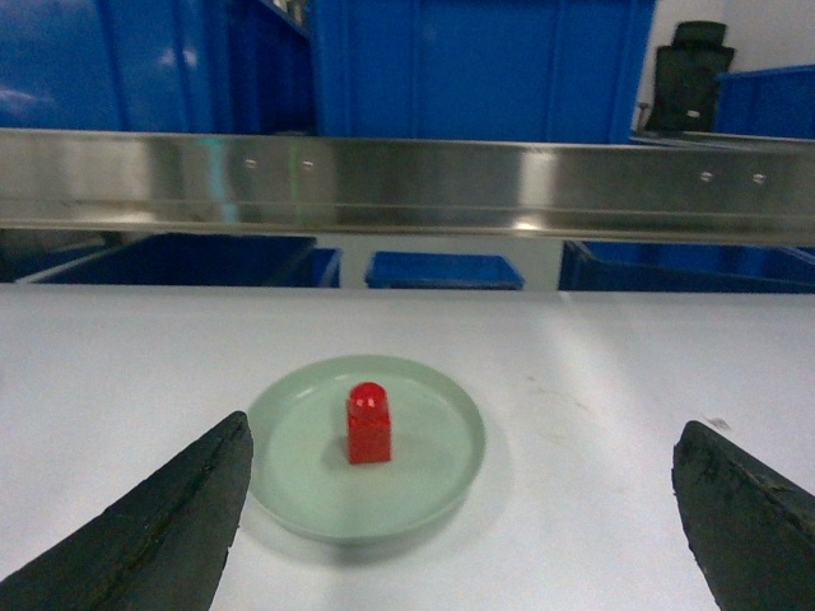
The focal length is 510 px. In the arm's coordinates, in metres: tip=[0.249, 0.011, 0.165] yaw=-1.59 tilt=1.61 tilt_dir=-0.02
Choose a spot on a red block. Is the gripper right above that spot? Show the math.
Red block: pixel (367, 424)
Spot straight below the gripper: below the picture
Offset right in the picture ~ -0.040 m
Offset up in the picture ~ 0.187 m
Picture right, in the arm's axes = (cos(yaw), sin(yaw)) = (cos(-1.59), sin(-1.59)) = (-0.019, -1.000)
Picture up, in the arm's axes = (-sin(yaw), cos(yaw)) = (1.000, -0.019)
Move = offset right * picture right + offset up * picture up = -0.040 * (-0.019, -1.000) + 0.187 * (1.000, -0.019) = (0.188, 0.036) m
New position = tip + move = (0.249, 0.011) + (0.188, 0.036) = (0.437, 0.047) m
Distance to move = sqrt(0.188**2 + 0.036**2) = 0.191 m
Lined up (within 0.02 m)? 0.191 >= 0.02, so no
